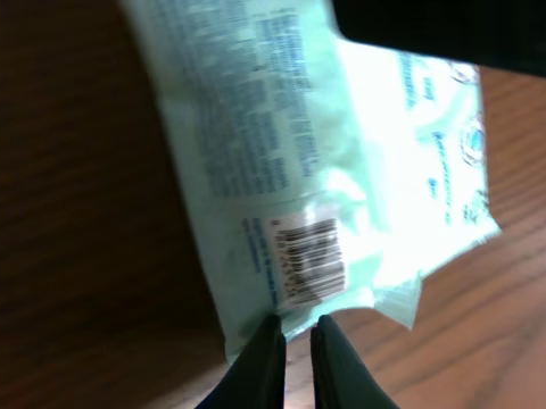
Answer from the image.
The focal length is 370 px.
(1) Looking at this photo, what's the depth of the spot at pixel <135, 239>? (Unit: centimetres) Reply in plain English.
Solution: Along the camera's viewing axis, the spot at pixel <135, 239> is 8.8 centimetres out.
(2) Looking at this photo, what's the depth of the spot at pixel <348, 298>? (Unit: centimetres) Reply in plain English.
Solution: Along the camera's viewing axis, the spot at pixel <348, 298> is 9.3 centimetres out.
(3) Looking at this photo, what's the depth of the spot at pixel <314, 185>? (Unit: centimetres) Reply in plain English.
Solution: Along the camera's viewing axis, the spot at pixel <314, 185> is 7.9 centimetres out.
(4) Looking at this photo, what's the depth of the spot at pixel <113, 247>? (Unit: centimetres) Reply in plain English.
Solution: Along the camera's viewing axis, the spot at pixel <113, 247> is 8.7 centimetres out.
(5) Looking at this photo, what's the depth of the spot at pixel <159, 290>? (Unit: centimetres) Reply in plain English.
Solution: Along the camera's viewing axis, the spot at pixel <159, 290> is 9.1 centimetres out.
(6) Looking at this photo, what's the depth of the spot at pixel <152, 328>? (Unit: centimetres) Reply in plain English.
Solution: Along the camera's viewing axis, the spot at pixel <152, 328> is 9.1 centimetres out.
